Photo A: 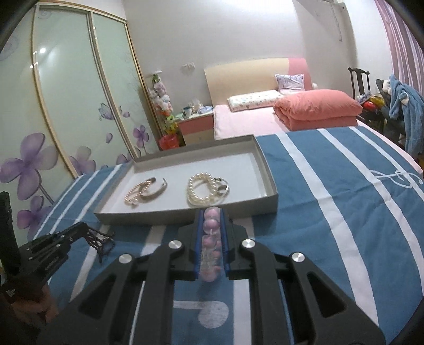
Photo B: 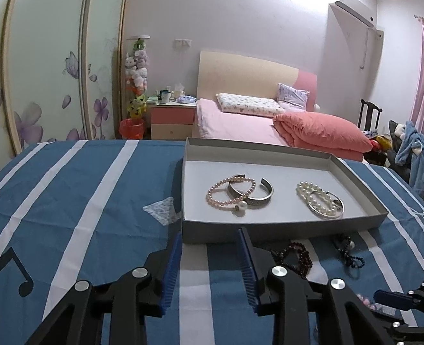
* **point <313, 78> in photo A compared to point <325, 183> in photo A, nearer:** Point <325, 183> in photo A
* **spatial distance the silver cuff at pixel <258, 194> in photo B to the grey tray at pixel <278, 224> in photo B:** 9.7cm
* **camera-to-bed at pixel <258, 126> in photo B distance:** 157.7cm
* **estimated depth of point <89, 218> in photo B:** 20.5cm
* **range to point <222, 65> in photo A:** 178.8cm
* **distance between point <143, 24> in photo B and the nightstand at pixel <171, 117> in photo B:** 114.7cm
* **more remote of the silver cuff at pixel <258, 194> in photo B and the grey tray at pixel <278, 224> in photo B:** The silver cuff
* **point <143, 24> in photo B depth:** 161.9cm
